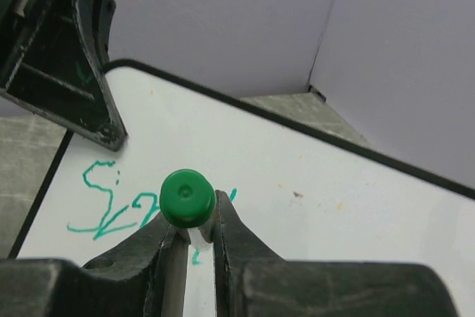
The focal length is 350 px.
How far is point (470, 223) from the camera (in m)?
0.182
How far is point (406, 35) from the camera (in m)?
0.533
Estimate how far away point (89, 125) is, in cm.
22.5
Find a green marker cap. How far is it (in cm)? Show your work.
Pixel: (186, 192)
Opposite edges: (187, 169), (187, 227)
Span in pixels = 227 - 169 = 58 px
Physical span ≈ 1.6 cm
Depth = focal length · physical span / span in pixels = 350 · 1.6 / 58 = 9.7 cm
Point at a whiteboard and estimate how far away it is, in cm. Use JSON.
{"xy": [323, 199], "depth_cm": 19.8}
